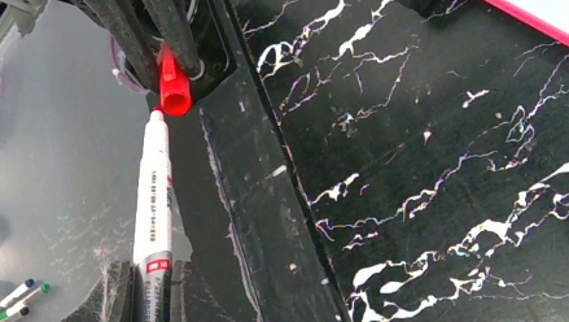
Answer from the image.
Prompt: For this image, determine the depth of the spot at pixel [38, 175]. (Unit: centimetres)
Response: Around 70.6 centimetres.

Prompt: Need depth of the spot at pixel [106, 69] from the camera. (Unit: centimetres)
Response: Roughly 64.5 centimetres from the viewpoint.

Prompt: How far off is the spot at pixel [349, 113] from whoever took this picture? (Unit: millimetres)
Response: It's 422 millimetres away.

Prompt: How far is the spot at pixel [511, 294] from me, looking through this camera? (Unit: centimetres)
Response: That's 33.0 centimetres.

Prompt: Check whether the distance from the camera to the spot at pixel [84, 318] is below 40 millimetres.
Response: no

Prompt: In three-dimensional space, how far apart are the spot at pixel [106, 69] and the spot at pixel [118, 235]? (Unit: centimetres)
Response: It's about 20.6 centimetres.

